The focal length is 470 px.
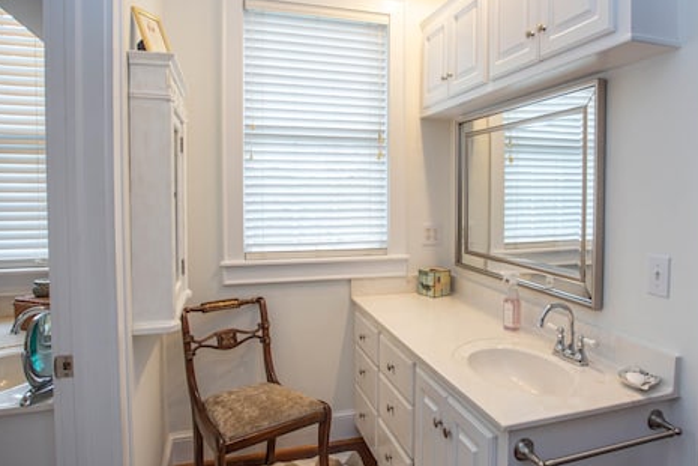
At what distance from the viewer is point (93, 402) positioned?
1.40m

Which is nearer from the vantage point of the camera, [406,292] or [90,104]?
[90,104]

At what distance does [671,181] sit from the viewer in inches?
51.9

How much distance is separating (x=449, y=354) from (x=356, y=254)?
40.9 inches

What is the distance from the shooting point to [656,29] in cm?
123

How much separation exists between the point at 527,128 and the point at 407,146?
0.83 m

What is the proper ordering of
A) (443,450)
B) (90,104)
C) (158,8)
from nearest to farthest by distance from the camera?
(90,104) → (443,450) → (158,8)

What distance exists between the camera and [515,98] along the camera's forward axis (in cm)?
199

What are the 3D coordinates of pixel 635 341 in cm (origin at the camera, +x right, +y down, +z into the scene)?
(92, 35, 144)

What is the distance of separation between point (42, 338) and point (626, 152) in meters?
1.95

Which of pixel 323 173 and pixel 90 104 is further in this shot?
pixel 323 173

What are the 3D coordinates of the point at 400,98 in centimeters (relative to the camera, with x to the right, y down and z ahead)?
(29, -76, 261)

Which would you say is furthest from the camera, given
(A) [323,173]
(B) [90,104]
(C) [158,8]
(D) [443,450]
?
(A) [323,173]

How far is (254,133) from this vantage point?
8.24 feet

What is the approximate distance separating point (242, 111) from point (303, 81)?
1.20 feet

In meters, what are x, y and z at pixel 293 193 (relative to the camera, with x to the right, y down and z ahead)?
(-0.29, -0.22, 2.57)

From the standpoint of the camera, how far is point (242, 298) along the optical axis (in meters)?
2.53

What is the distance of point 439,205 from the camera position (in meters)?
2.72

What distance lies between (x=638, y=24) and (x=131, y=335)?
174 cm

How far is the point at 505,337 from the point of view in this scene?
1.90 m

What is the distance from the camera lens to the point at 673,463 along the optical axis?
53.3 inches

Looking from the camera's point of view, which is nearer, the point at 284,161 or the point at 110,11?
the point at 110,11

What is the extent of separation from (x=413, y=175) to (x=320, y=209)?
56 cm
